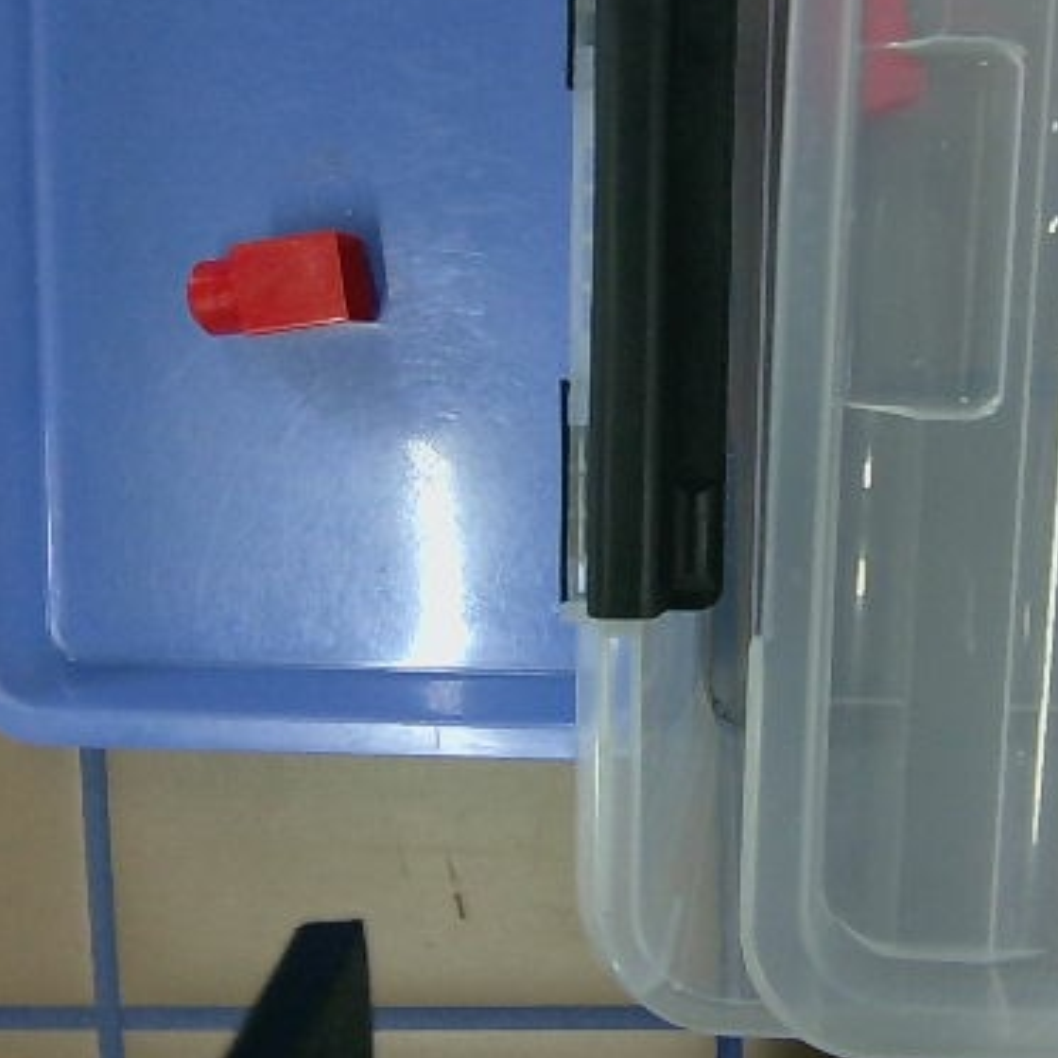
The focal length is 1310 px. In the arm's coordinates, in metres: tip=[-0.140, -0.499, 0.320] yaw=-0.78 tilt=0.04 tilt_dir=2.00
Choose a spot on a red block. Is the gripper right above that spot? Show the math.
Red block: at (287, 282)
Where the gripper would land: (744, 535)
Offset right in the picture ≈ -0.156 m
Offset up in the picture ≈ 0.093 m
Picture right, in the arm's axes = (cos(yaw), sin(yaw)) = (cos(-0.78), sin(-0.78)) = (0.711, -0.703)
Picture up, in the arm's axes = (-sin(yaw), cos(yaw)) = (0.703, 0.711)
Move = offset right × picture right + offset up × picture up = -0.156 × (0.711, -0.703) + 0.093 × (0.703, 0.711) = (-0.046, 0.176) m
New position = tip + move = (-0.140, -0.499) + (-0.046, 0.176) = (-0.186, -0.323) m
Distance to move = √((-0.046)² + 0.176²) = 0.182 m
Lined up (within 0.02 m)? 0.182 ≥ 0.02, so no
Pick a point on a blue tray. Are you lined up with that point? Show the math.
Blue tray: at (245, 7)
Where the gripper would land: (744, 535)
Offset right in the picture ≈ -0.176 m
Offset up in the picture ≈ 0.191 m
Picture right, in the arm's axes = (cos(yaw), sin(yaw)) = (cos(-0.78), sin(-0.78)) = (0.711, -0.703)
Picture up, in the arm's axes = (-sin(yaw), cos(yaw)) = (0.703, 0.711)
Move = offset right × picture right + offset up × picture up = -0.176 × (0.711, -0.703) + 0.191 × (0.703, 0.711) = (0.009, 0.260) m
New position = tip + move = (-0.140, -0.499) + (0.009, 0.260) = (-0.131, -0.239) m
Distance to move = √(0.009² + 0.260²) = 0.260 m
Lined up (within 0.02 m)? 0.260 ≥ 0.02, so no
